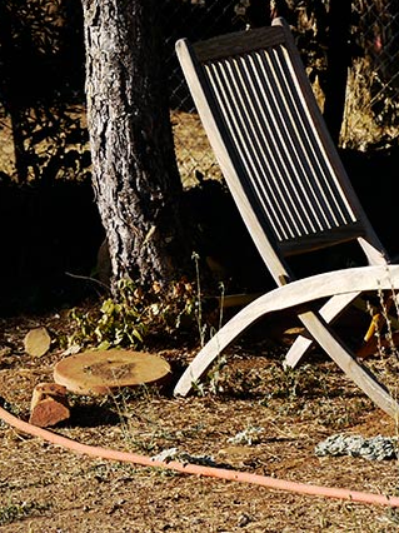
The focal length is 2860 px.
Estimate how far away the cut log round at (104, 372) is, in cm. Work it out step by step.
Opposite edges: (52, 374), (171, 368)
True size ≈ 39.6 cm
Size in the image = sqrt((171 - 52)^2 + (374 - 368)^2) = 119 px
Distance = focal length * true size / size in the image = 2860 * 39.6 / 119 = 951.7 cm
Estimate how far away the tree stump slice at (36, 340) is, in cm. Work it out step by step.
Opposite edges: (37, 327), (37, 358)
True size ≈ 11.3 cm
Size in the image = 358 - 327 = 31 px
Distance = focal length * true size / size in the image = 2860 * 11.3 / 31 = 1042.5 cm
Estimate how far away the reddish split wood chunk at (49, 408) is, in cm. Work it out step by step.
Opposite edges: (49, 382), (49, 427)
True size ≈ 14.3 cm
Size in the image = 427 - 382 = 45 px
Distance = focal length * true size / size in the image = 2860 * 14.3 / 45 = 908.8 cm
